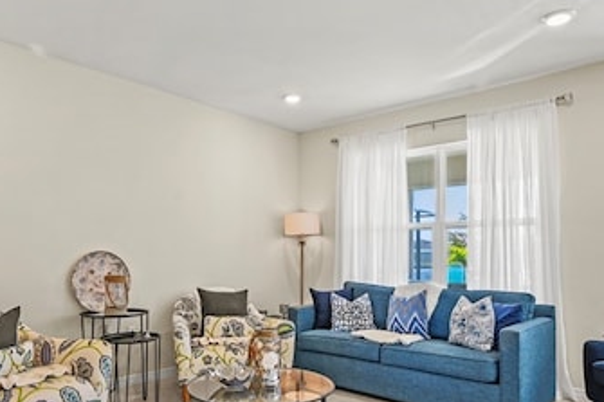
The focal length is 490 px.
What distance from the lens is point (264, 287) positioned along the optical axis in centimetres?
533

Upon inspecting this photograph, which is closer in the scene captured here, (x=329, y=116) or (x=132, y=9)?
(x=132, y=9)

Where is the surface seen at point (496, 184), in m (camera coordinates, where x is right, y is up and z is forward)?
(1.68, 0.12, 4.40)

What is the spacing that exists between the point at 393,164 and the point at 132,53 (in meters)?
2.74

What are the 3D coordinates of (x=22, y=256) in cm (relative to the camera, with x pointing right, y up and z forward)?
(-203, -41, 341)

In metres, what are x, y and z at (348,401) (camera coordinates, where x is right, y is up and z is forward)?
(0.36, -1.57, 3.68)

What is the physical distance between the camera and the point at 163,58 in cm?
382

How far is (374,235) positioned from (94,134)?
288cm

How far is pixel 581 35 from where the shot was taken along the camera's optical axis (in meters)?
3.57

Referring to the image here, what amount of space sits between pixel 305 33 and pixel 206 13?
2.26 feet

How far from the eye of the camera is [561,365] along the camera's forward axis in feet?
12.7

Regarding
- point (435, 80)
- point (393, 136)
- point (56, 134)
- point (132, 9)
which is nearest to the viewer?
point (132, 9)

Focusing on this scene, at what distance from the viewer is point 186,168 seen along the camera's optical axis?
15.2 feet

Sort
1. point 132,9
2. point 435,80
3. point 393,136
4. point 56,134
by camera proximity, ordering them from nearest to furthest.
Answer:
point 132,9, point 56,134, point 435,80, point 393,136

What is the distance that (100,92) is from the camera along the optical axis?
13.2ft

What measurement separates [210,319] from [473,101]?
10.1ft

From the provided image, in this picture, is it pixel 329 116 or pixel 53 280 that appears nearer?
pixel 53 280

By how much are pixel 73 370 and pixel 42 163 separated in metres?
1.63

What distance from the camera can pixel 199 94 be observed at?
4.63m

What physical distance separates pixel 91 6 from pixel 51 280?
1944mm

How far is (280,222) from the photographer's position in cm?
561

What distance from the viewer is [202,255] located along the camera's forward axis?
470 cm

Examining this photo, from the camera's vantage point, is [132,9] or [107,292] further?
[107,292]
